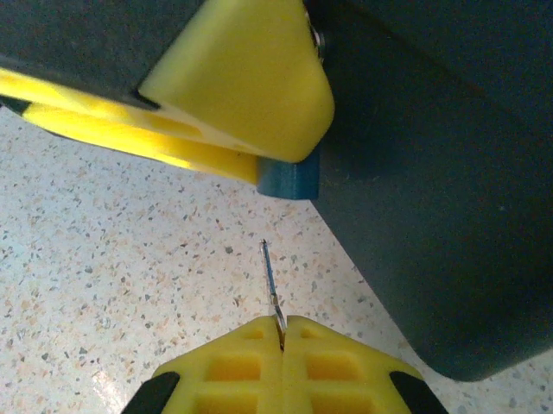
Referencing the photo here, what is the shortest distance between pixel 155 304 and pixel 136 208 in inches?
2.18

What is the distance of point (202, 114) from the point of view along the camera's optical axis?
0.056 metres

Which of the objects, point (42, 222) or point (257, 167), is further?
point (42, 222)

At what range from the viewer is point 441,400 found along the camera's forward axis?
0.112 meters

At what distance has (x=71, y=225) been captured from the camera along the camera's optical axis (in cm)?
17.9

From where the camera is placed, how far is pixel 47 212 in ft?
0.612

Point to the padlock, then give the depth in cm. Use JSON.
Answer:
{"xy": [289, 179], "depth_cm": 8.5}

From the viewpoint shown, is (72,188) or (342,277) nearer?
(342,277)

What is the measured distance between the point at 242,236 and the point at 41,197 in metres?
0.127

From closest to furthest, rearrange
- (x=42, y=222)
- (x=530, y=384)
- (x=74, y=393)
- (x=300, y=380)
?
(x=300, y=380) < (x=530, y=384) < (x=74, y=393) < (x=42, y=222)

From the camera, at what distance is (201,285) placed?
14.9 centimetres

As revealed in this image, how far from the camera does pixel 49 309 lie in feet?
0.512

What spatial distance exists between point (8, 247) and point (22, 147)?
0.077 metres

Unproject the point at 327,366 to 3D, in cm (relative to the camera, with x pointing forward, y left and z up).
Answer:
(7.3, -1.1, -3.4)

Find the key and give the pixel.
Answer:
[270, 276]

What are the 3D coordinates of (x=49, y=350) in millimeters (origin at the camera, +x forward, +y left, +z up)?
(146, 99, -61)

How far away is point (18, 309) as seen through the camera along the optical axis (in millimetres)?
159

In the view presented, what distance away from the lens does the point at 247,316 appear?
0.138 m

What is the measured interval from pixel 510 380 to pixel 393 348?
0.037m
